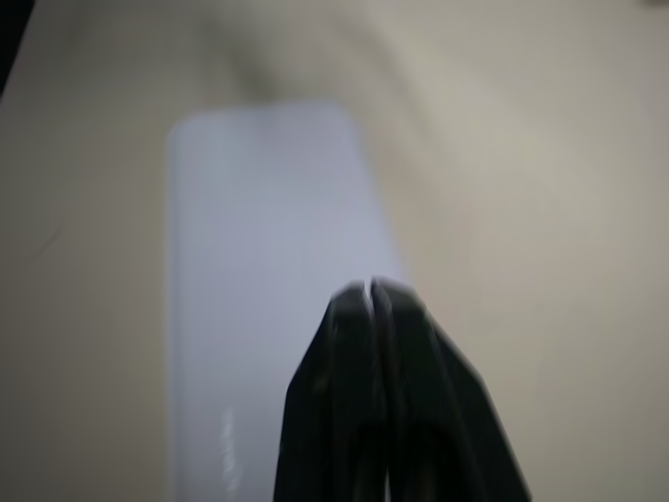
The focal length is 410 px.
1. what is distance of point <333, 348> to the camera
6.9 centimetres
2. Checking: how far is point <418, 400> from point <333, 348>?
1.6 centimetres
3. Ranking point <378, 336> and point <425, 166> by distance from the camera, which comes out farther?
point <425, 166>
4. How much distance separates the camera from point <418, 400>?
6.0 centimetres
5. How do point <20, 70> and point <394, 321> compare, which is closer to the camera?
point <394, 321>
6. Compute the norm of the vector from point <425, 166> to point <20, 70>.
24.7 centimetres
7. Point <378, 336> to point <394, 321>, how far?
0.4 centimetres
